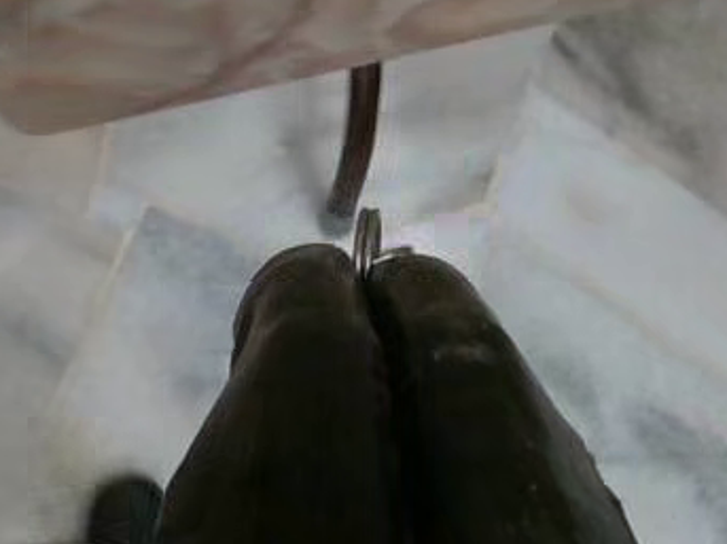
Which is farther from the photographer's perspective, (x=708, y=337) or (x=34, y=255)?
(x=708, y=337)

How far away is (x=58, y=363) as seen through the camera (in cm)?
64.8

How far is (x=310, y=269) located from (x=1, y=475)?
0.63 m

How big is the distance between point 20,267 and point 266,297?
0.63m

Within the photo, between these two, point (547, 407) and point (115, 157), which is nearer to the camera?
point (547, 407)

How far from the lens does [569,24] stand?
757 mm

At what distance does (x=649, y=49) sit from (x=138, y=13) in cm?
57.2

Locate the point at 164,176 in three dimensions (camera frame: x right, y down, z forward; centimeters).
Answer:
(-16.2, -7.8, 67.7)

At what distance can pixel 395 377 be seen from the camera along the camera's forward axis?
0.07m

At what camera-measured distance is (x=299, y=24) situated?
0.37 meters

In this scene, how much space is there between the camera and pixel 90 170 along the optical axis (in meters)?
0.67

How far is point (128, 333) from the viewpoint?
0.66 meters

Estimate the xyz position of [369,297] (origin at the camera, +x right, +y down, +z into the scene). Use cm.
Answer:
(0.0, 0.2, 8.6)

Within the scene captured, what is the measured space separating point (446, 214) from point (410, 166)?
0.165 ft

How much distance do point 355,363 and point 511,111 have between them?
0.70 metres

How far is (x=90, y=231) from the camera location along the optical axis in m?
0.66

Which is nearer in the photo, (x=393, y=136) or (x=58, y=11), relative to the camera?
(x=58, y=11)

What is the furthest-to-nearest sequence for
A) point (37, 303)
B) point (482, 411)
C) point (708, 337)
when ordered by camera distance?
point (708, 337) → point (37, 303) → point (482, 411)

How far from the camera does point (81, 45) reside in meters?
0.33

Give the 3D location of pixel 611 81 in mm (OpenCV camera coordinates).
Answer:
(214, -168, 758)

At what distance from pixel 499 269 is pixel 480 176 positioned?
0.262 ft

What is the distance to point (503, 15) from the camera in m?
0.44

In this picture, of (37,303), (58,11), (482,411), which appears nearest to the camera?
(482,411)
